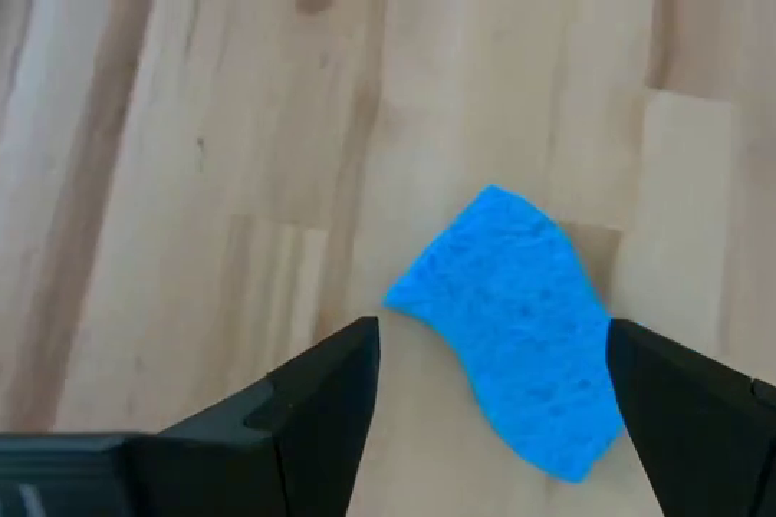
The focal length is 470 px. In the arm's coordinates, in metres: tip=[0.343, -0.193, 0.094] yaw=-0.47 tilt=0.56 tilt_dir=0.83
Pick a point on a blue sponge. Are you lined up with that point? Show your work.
Blue sponge: at (495, 286)
Where the gripper would land: (455, 347)
Offset right in the picture ≈ 0.016 m
Offset up in the picture ≈ 0.024 m
Picture right, in the arm's axes = (cos(yaw), sin(yaw)) = (cos(-0.47), sin(-0.47)) = (0.892, -0.453)
Picture up, in the arm's axes = (-sin(yaw), cos(yaw)) = (0.453, 0.892)
Move = offset right · picture right + offset up · picture up = 0.016 · (0.892, -0.453) + 0.024 · (0.453, 0.892) = (0.025, 0.014) m
New position = tip + move = (0.343, -0.193) + (0.025, 0.014) = (0.368, -0.179) m
Distance to move = √(0.025² + 0.014²) = 0.029 m
Lined up (within 0.02 m)? 0.029 ≥ 0.02, so no
